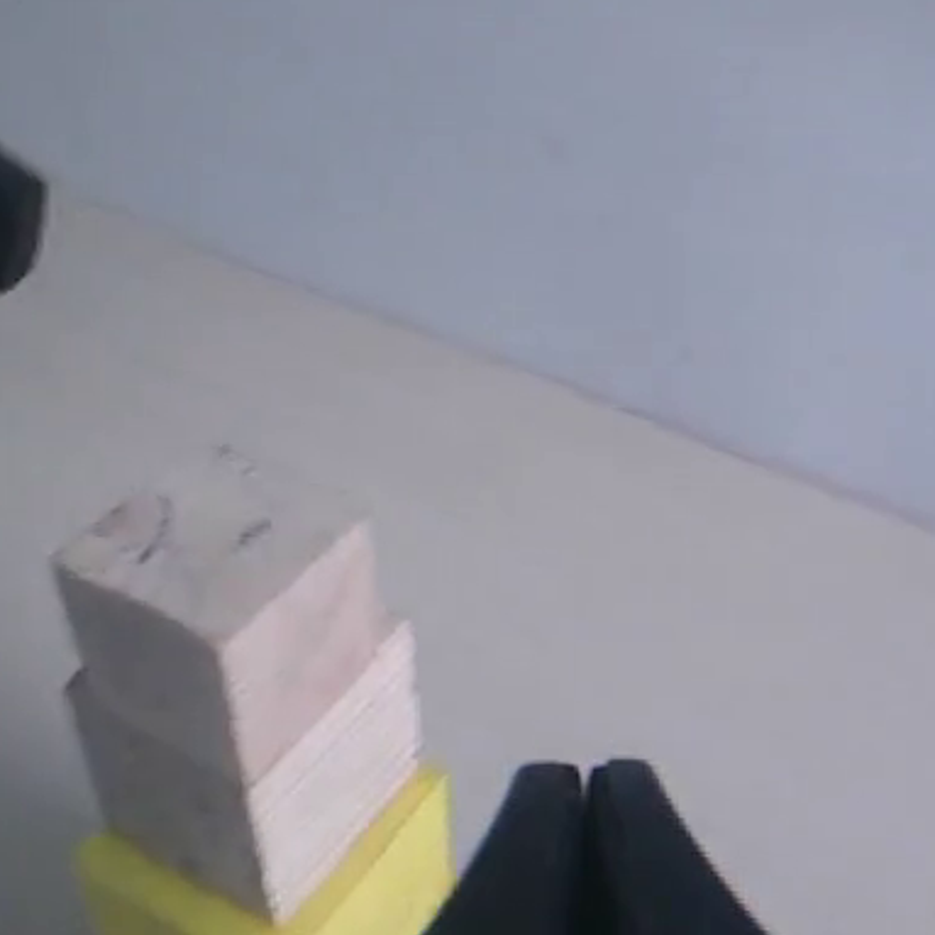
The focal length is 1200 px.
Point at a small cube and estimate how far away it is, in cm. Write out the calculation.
Position in the image: (223, 606)
Endpoints: (117, 706), (327, 496)
Size in the image = sqrt((327 - 117)**2 + (706 - 496)**2) = 297 px
True size ~ 5.6 cm
Distance = focal length * true size / size in the image = 1200 * 5.6 / 297 = 22.6 cm
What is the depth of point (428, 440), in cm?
61.4
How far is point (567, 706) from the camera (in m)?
0.49
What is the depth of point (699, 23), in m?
0.50
